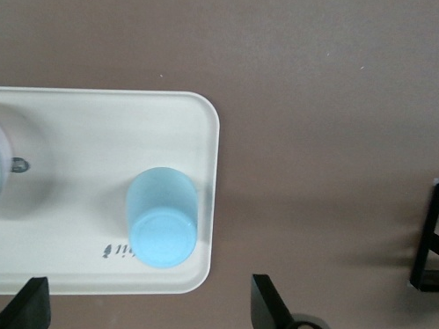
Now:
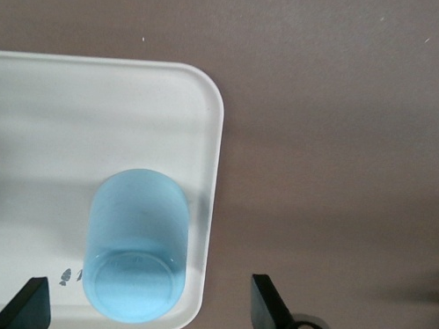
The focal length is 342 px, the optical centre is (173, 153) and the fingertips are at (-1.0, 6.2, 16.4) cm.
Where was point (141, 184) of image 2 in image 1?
[162, 176]
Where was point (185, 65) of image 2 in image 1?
[191, 93]
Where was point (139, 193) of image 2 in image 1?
[161, 181]
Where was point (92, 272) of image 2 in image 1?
[135, 232]
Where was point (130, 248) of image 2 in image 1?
[159, 214]
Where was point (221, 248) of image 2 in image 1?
[222, 225]
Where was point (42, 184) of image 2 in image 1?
[91, 180]
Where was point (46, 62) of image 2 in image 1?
[94, 94]
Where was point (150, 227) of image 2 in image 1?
[171, 202]
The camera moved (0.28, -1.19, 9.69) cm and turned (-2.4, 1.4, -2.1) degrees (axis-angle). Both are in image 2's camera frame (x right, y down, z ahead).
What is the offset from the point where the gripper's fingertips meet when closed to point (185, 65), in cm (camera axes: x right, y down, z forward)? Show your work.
In image 1: (191, 93)
Lens distortion: small
Without the rotation = (191, 93) rotated by (2.4, -1.4, 2.1) degrees = (185, 79)
Shift in y = 79 - 65 = 14 px
Pixels from centre = 79 - 153 = -74 px
Depth = (focal length * move down - pixels from centre * move ahead) / shift = (342 * (-1.19) - (-74) * 9.69) / 14 = (-406.98 - (-717.06)) / 14 = 310.08 / 14 = 22.1 cm
Right of the camera = (x - centre x) * depth / focal length = (185 - 173) * 22.1 / 342 = 0.8 cm
Down from the camera = (y - centre y) * depth / focal length = (65 - 153) * 22.1 / 342 = -5.7 cm
From the fingertips = (right, down, depth) - fingertips = (0.8, -5.7, 22.1) - (-1.0, 6.2, 16.4) = (1.8, -11.9, 5.7) cm
Between the fingers? no
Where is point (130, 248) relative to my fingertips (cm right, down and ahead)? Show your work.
In image 1: (159, 214)
Lens distortion: small
Without the rotation = (159, 214) rotated by (2.4, -1.4, 2.1) degrees = (149, 199)
Shift in y = 199 - 248 = -49 px
Pixels from centre = 199 - 153 = 46 px
Depth = (focal length * move down - pixels from centre * move ahead) / shift = (342 * (-1.19) - 46 * 9.69) / (-49) = (-406.98 - 445.74) / (-49) = -852.72 / (-49) = 17.4 cm
Right of the camera = (x - centre x) * depth / focal length = (130 - 173) * 17.4 / 342 = -2.2 cm
Down from the camera = (y - centre y) * depth / focal length = (248 - 153) * 17.4 / 342 = 4.8 cm
From the fingertips = (right, down, depth) - fingertips = (-2.2, 4.8, 17.4) - (-1.0, 6.2, 16.4) = (-1.2, -1.4, 1.0) cm
Between the fingers? maybe
